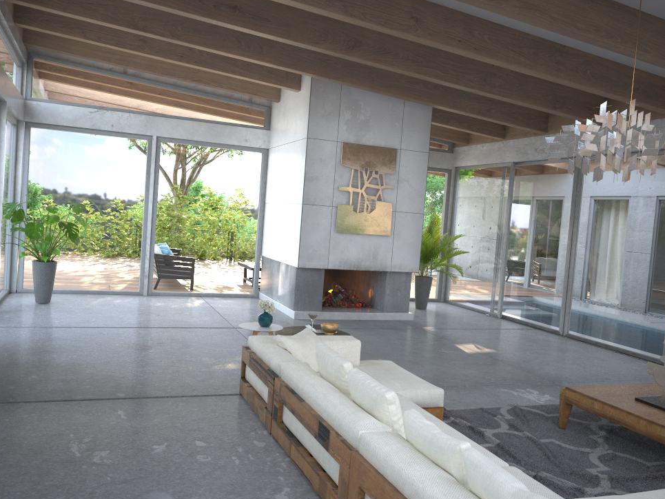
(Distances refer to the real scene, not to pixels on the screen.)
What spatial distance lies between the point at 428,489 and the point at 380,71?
7.10 meters

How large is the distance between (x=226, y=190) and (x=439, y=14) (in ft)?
18.1

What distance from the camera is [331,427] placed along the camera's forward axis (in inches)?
130

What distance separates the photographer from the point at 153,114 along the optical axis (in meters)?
10.1

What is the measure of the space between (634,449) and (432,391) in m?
1.52

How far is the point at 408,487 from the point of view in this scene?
99.0 inches

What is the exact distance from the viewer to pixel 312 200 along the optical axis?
29.7 feet

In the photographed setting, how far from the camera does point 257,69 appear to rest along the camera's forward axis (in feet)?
29.7

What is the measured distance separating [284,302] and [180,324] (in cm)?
203

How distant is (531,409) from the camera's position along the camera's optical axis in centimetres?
537

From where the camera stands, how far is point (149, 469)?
3573 mm

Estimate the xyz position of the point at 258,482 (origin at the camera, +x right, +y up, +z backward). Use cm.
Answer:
(-43, -134, -351)

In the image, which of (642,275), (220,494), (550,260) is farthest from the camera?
(550,260)

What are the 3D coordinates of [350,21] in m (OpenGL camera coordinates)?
(0.18, 2.24, -6.02)

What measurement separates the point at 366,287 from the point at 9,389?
253 inches

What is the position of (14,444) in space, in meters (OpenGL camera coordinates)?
(-1.98, -1.21, -3.79)

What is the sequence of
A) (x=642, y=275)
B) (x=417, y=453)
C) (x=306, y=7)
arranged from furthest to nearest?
(x=642, y=275), (x=306, y=7), (x=417, y=453)

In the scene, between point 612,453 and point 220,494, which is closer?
point 220,494

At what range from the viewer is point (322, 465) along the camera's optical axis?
3396mm

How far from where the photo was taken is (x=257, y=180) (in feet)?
35.8

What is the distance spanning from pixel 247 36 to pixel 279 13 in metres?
1.19

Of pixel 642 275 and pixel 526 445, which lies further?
pixel 642 275

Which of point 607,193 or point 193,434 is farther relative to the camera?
point 607,193
